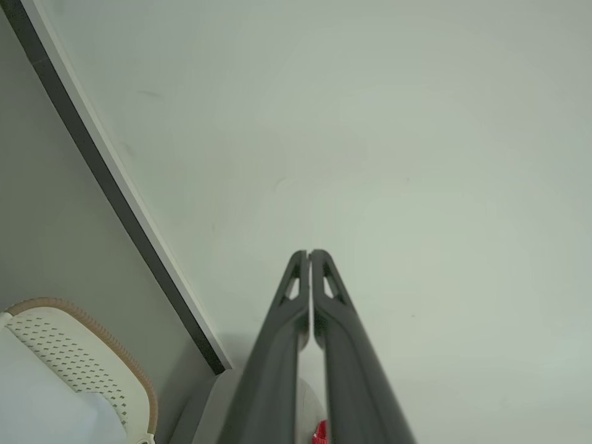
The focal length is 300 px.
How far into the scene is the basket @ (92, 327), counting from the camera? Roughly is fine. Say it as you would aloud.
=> thirty-nine centimetres
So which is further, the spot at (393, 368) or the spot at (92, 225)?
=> the spot at (393, 368)
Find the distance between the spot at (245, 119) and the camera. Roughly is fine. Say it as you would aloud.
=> fifty-four centimetres
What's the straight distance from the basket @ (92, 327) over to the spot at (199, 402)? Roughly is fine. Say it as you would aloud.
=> forty centimetres
